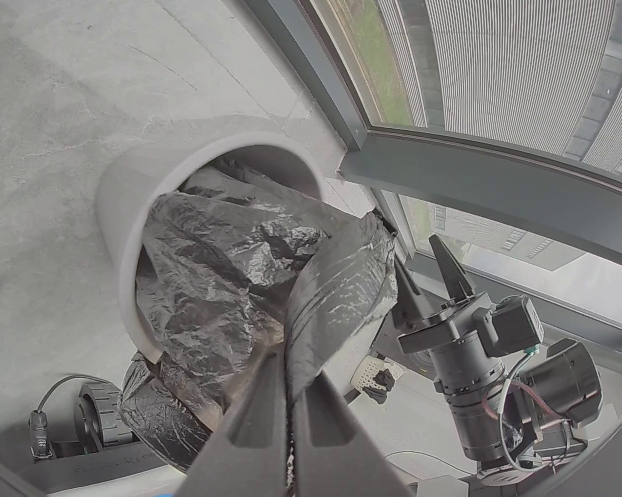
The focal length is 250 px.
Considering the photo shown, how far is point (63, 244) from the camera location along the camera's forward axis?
0.806 ft

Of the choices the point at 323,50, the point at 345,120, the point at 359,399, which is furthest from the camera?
the point at 359,399

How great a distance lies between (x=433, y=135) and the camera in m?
0.586

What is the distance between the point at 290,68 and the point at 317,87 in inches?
2.92

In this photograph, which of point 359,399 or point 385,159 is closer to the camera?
point 385,159

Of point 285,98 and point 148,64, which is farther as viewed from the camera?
point 285,98

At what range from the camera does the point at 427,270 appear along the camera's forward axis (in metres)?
1.794

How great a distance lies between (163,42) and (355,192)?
700 millimetres

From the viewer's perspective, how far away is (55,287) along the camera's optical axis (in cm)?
25.1

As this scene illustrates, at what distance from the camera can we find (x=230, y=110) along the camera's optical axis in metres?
0.368

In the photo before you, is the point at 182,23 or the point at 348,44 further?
the point at 348,44

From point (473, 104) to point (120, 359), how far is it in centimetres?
86.5

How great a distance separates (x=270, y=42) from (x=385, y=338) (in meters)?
2.042

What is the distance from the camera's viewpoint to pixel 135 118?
260 millimetres

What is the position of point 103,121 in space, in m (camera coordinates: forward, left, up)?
(0.229, 0.260, 0.155)

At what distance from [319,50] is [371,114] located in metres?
0.270

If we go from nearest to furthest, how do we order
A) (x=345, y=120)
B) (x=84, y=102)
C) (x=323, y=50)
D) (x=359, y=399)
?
(x=84, y=102) < (x=323, y=50) < (x=345, y=120) < (x=359, y=399)

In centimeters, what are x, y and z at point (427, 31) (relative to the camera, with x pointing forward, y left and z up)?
(32.0, -21.3, 36.2)

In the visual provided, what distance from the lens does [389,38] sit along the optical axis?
36.7 centimetres

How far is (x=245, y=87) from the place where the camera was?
0.369 m

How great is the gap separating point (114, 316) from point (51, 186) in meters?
0.231

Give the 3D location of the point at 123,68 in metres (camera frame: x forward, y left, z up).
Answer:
(0.215, 0.235, 0.223)

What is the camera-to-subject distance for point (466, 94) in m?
0.420
